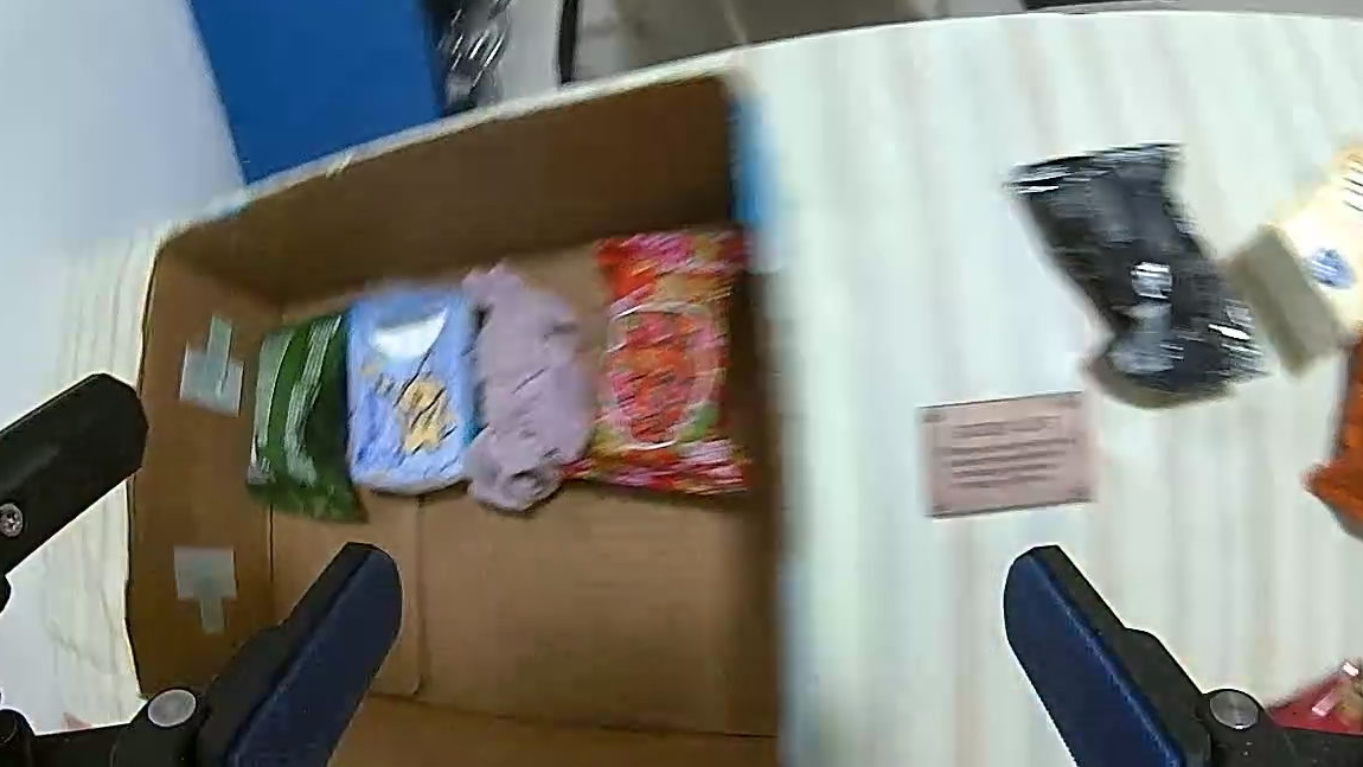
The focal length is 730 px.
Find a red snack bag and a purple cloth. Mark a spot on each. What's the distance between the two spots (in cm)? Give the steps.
Red snack bag: at (669, 282), depth ≈ 29.6 cm
Purple cloth: at (537, 400), depth ≈ 29.4 cm
Offset across the image ≈ 7.2 cm
Depth offset = 29.6 - 29.4 = 0.2 cm
Total distance = sqrt(offset across the image^2 + depth offset^2) = sqrt(7.2^2 + 0.2^2) = 7.2 cm
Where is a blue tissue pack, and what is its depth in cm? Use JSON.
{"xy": [411, 336], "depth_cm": 31.9}
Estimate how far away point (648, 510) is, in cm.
29.2
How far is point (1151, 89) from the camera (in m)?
0.289
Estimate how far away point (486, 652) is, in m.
0.295
